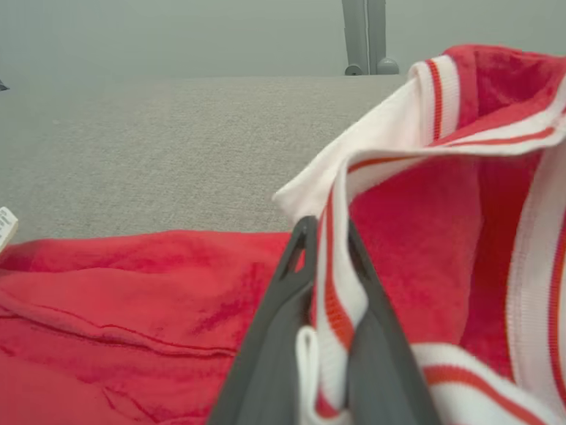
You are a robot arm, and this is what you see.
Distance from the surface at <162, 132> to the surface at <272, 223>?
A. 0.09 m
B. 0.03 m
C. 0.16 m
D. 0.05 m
C
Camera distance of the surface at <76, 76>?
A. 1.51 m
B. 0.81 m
B
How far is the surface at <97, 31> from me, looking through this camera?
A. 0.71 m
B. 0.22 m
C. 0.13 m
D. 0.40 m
A
